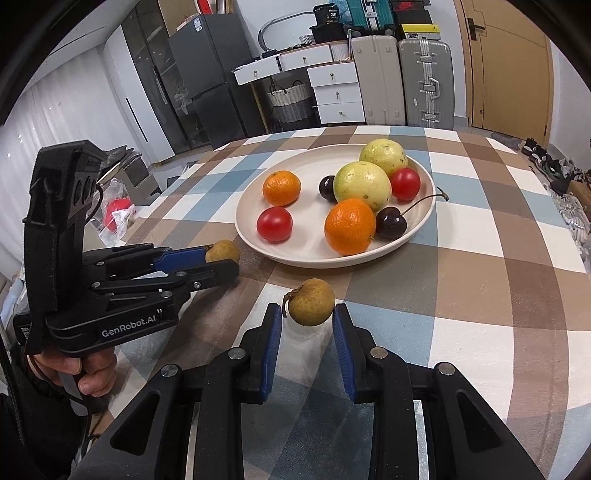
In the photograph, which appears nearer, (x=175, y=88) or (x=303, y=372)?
(x=303, y=372)

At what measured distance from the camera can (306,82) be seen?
1674 mm

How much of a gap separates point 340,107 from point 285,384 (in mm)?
1956

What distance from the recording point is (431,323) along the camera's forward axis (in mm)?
141

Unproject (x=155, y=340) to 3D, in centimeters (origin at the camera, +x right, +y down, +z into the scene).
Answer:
(-15.6, 8.8, 18.4)

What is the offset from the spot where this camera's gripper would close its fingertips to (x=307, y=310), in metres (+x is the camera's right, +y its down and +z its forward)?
(0.000, -0.005, -0.003)

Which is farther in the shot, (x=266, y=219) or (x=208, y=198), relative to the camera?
(x=208, y=198)

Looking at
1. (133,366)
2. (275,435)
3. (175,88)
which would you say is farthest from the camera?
(175,88)

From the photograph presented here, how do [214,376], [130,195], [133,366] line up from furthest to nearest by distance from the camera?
1. [130,195]
2. [133,366]
3. [214,376]

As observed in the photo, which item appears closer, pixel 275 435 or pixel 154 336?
pixel 275 435

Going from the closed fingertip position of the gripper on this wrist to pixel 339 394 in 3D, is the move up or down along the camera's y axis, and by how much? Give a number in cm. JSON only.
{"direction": "down", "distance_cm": 5.4}

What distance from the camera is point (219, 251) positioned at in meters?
0.187

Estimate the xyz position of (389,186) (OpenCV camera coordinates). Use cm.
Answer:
(7.7, -6.4, 19.2)

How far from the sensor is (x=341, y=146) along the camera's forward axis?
0.972ft

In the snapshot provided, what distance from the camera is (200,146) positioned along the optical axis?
2.483m

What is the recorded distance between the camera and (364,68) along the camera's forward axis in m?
1.211

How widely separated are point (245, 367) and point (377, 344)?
0.102 meters

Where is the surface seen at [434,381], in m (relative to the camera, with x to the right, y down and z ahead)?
(0.045, 0.045, 0.062)

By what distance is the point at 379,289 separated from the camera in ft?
0.564

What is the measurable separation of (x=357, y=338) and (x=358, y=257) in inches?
3.09

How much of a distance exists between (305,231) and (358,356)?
16.6 cm

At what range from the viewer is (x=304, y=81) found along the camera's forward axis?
171.1 cm

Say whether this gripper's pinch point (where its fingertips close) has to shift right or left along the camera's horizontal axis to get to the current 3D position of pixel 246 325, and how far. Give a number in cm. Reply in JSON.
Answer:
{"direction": "left", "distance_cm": 5.1}

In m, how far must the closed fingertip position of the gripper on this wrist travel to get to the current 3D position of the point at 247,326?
0.072

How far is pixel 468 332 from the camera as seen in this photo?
12.7 centimetres

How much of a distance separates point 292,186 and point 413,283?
164 mm

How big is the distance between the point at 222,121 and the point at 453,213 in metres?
2.463
